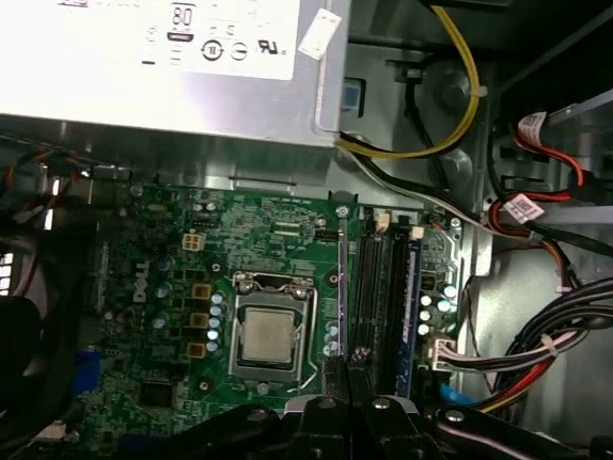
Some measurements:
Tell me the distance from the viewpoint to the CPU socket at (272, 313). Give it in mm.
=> Approx. 262 millimetres.
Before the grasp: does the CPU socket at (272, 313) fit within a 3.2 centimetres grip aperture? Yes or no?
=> No.
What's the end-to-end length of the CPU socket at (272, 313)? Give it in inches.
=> Approx. 2.5 inches.
